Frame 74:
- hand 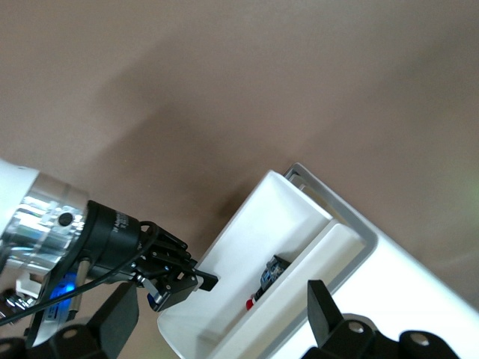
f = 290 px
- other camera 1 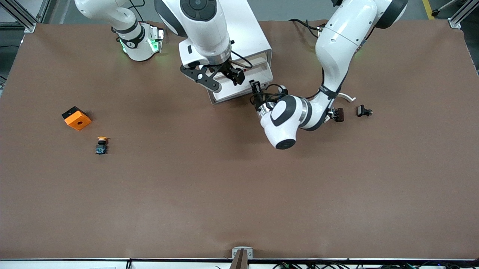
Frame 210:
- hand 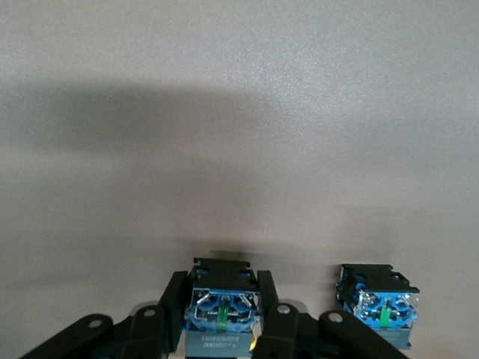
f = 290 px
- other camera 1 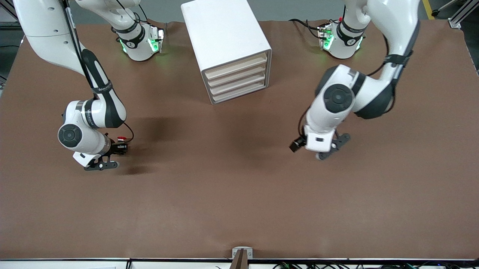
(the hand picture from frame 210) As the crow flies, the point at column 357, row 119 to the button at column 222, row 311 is 12 cm.
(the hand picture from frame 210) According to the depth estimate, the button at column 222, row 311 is 14 cm from the camera.
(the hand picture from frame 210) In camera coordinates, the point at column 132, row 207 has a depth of 16 cm.
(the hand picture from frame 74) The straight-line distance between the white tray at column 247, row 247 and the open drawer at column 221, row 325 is 13 cm.
